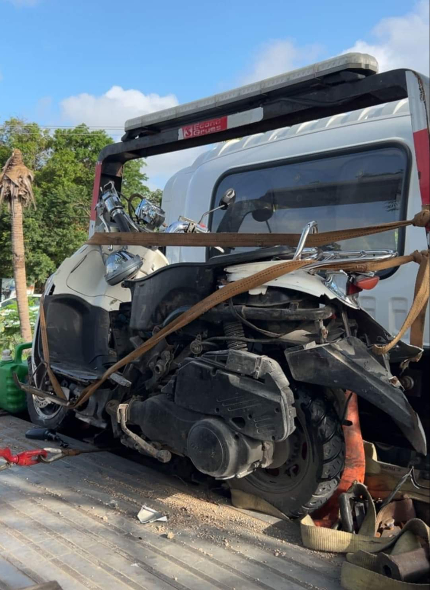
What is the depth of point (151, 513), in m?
2.920
